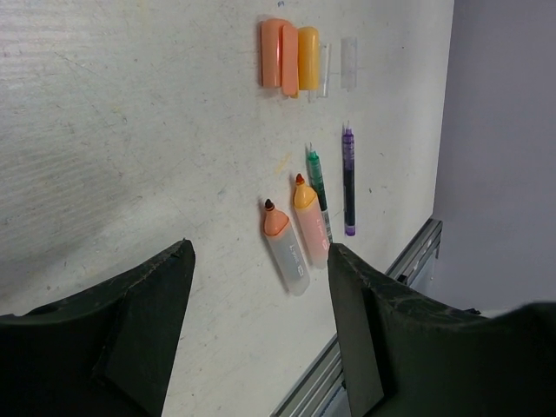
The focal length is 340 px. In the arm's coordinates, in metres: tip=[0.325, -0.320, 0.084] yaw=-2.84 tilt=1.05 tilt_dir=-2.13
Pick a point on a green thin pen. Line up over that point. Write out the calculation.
Green thin pen: at (314, 161)
Where the gripper would land: (166, 221)
Gap right in the picture: about 0.136 m
Gap up in the picture: about 0.020 m
Picture right, in the arm's axes = (cos(yaw), sin(yaw)) = (cos(-2.84), sin(-2.84)) = (-0.955, -0.297)
Picture up, in the arm's axes = (-sin(yaw), cos(yaw)) = (0.297, -0.955)
Move = gap right * picture right + gap up * picture up = 0.136 * (-0.955, -0.297) + 0.020 * (0.297, -0.955) = (-0.124, -0.059) m
Goal = tip + move = (0.325, -0.320) + (-0.124, -0.059) = (0.201, -0.379) m
Length of the move = sqrt((-0.124)^2 + (-0.059)^2) = 0.137 m
Already lined up (within 0.02 m)? 0.137 >= 0.02, so no
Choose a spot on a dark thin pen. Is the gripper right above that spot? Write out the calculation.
Dark thin pen: at (348, 143)
Where the gripper would land: (166, 221)
Gap right in the picture: about 0.196 m
Gap up in the picture: about 0.029 m
Picture right, in the arm's axes = (cos(yaw), sin(yaw)) = (cos(-2.84), sin(-2.84)) = (-0.955, -0.297)
Picture up, in the arm's axes = (-sin(yaw), cos(yaw)) = (0.297, -0.955)
Move = gap right * picture right + gap up * picture up = 0.196 * (-0.955, -0.297) + 0.029 * (0.297, -0.955) = (-0.179, -0.086) m
Goal = tip + move = (0.325, -0.320) + (-0.179, -0.086) = (0.146, -0.406) m
Length of the move = sqrt((-0.179)^2 + (-0.086)^2) = 0.199 m
Lined up (within 0.02 m)? 0.199 >= 0.02, so no
